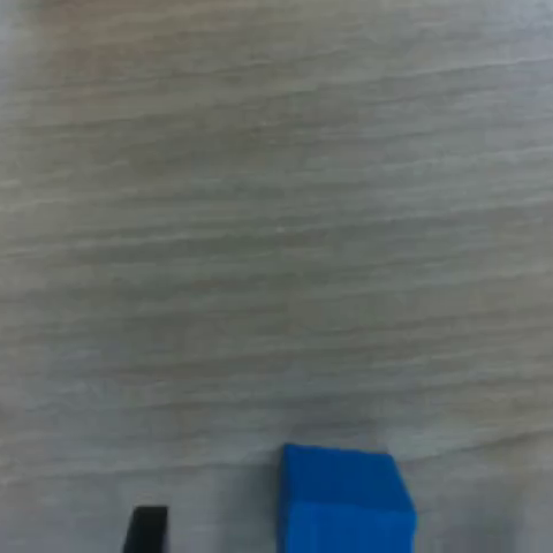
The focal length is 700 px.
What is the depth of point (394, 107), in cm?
14.9
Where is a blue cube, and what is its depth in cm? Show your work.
Position in the image: (345, 500)
Endpoints: (280, 498), (410, 498)
Apparent size = 410 - 280 = 130 px
True size ≈ 2.7 cm
Depth = focal length * true size / apparent size = 700 * 2.7 / 130 = 14.5 cm
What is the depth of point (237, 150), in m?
0.15
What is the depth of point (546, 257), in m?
0.15
